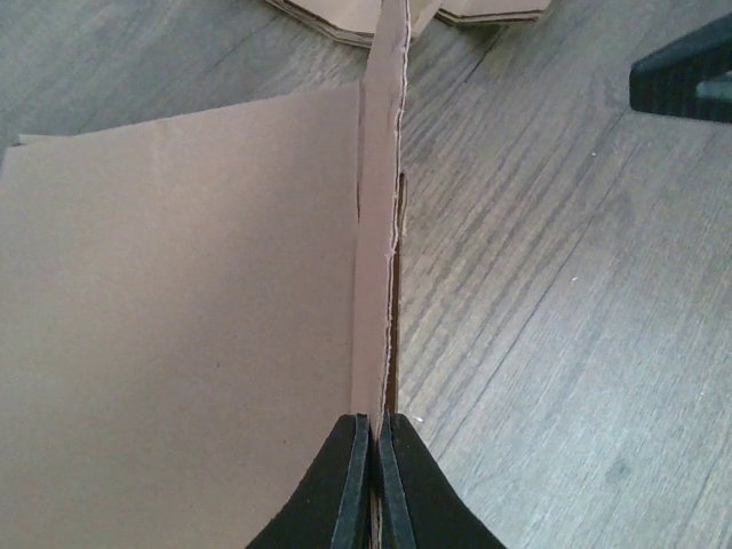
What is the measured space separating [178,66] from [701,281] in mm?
375

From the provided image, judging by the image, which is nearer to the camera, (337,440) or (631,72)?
(337,440)

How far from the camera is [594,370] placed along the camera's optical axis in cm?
27.1

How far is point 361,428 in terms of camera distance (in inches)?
3.36

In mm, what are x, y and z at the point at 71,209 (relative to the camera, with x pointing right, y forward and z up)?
(-139, 207, 32)

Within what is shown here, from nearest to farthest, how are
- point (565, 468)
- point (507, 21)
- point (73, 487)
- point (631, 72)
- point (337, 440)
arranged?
point (337, 440), point (631, 72), point (73, 487), point (565, 468), point (507, 21)

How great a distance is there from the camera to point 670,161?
30.9cm

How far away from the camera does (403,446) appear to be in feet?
0.25

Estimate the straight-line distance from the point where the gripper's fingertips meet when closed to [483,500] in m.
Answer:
0.19

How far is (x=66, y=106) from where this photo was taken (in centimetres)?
28.8

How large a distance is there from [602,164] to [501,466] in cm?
20.9

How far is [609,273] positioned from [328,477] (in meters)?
0.27

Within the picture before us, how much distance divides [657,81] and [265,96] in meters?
0.24

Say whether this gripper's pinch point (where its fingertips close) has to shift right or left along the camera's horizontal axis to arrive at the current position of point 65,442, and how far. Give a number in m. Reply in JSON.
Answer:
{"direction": "left", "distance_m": 0.129}

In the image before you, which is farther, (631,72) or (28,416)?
(28,416)

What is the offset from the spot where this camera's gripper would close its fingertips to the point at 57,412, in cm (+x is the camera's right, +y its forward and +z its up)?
(-13.5, 9.5, -2.3)

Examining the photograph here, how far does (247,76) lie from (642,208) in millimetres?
281

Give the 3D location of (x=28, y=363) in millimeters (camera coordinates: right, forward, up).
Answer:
(-153, 197, -38)

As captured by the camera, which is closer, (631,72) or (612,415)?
(631,72)

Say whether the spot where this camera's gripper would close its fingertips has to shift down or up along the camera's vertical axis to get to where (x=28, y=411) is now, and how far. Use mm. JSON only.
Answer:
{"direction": "down", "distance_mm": 23}

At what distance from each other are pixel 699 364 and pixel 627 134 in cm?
16.0

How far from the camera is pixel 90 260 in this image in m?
0.20

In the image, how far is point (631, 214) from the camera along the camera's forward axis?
0.975 feet

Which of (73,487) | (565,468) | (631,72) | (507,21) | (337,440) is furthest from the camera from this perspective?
(507,21)

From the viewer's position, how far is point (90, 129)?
0.937ft

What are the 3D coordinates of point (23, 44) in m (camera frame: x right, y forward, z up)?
(-0.232, 0.296, 0.156)

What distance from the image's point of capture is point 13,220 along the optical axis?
21.3cm
